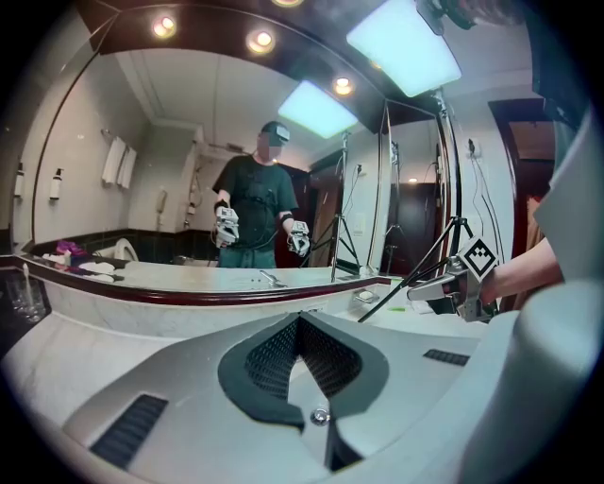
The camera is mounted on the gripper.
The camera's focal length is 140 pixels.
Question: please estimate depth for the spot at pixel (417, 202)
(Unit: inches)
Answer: Close to 29.1 in.

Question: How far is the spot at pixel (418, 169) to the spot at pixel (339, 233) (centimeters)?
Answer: Around 71.3 cm, point to point.

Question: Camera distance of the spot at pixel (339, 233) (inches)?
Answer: Close to 31.7 in.

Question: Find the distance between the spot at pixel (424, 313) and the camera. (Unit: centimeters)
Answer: I'd estimate 49.9 cm.

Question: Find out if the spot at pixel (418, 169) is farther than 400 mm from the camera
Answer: Yes.

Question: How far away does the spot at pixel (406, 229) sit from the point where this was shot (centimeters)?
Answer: The depth is 78.4 cm.

